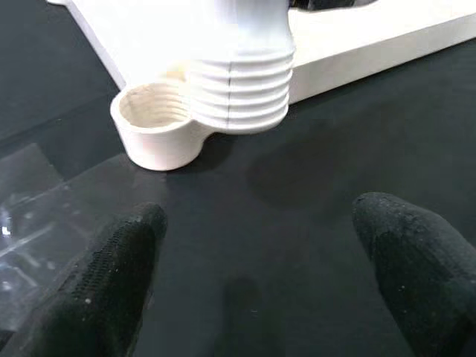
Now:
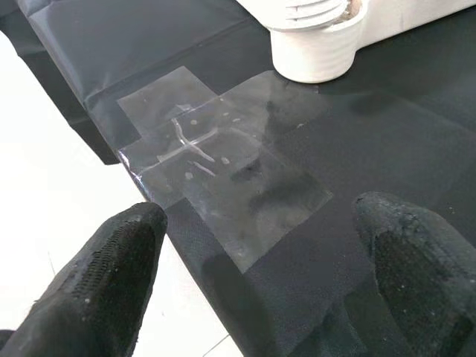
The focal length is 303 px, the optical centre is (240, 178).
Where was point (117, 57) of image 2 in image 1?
out of view
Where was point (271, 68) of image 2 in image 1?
[125, 153]
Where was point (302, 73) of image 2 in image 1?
[147, 164]
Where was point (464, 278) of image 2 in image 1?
on the gripper
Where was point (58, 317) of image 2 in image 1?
on the gripper
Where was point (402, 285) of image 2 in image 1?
on the gripper
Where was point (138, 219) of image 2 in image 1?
on the gripper
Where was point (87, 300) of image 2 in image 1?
on the gripper
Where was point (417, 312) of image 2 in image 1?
on the gripper
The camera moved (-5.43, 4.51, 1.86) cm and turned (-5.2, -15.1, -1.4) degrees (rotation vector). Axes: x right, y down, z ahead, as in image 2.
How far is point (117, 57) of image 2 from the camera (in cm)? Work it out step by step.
Match in image 1: out of view, so can't triangulate
Depth ≈ 30.4 cm
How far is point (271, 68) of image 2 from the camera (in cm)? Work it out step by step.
Match in image 1: (125, 153)
Lens distortion: small
Without the rotation = (125, 153) rotated by (5.2, 15.1, 1.4) degrees = (210, 126)
Disparity in x = 210 − 271 = -61 px
Pixels from centre = 210 − 240 = -30 px
Depth = (focal length × move right − pixels from centre × move ahead) / disparity = (303 × (-5.43) − (-30) × 1.86) / (-61) = (-1645.29 − (-55.8)) / (-61) = -1589.49 / (-61) = 26.1 cm
